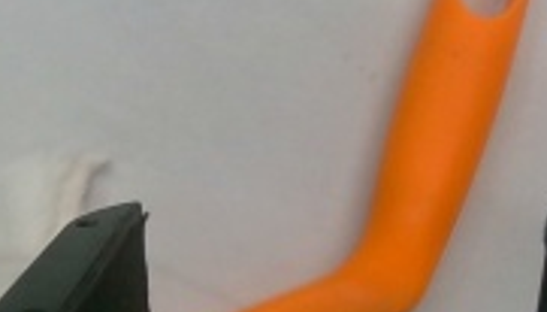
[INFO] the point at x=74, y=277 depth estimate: 3 inches
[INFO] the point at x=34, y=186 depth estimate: 7 inches
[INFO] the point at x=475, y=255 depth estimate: 6 inches
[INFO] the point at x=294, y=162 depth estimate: 7 inches
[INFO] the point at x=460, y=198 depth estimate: 6 inches
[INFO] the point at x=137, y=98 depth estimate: 7 inches
